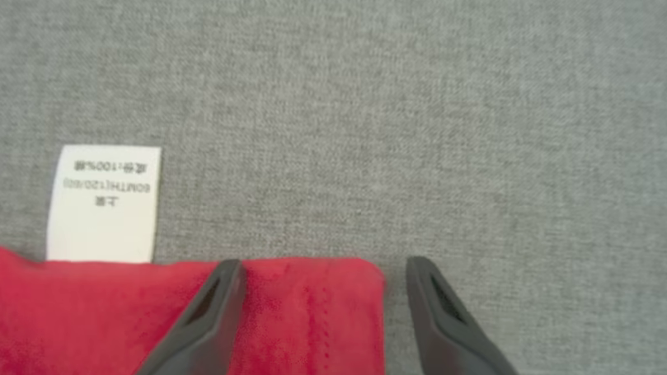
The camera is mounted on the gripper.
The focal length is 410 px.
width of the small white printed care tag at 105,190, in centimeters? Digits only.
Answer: 2.8
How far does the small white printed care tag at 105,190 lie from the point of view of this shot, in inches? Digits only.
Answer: 4.2
